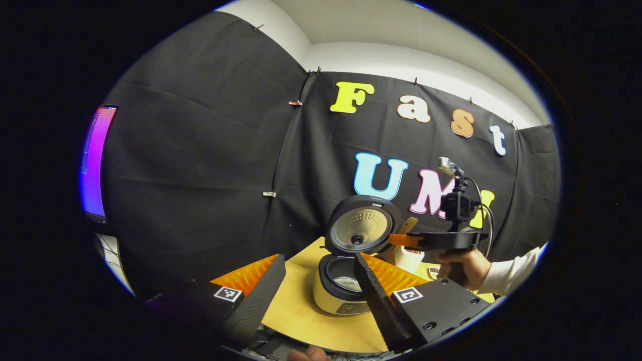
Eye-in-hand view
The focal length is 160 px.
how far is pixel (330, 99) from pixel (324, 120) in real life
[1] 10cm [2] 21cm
2
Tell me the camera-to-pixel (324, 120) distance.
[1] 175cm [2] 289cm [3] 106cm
3
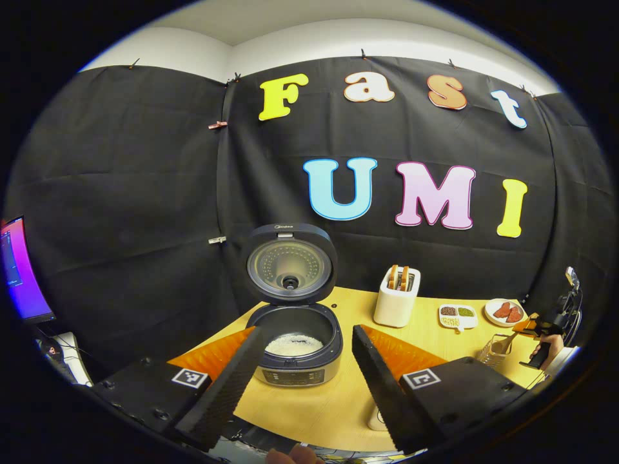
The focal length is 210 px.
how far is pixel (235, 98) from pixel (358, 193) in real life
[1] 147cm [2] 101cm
2
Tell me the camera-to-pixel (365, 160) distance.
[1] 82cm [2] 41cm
1
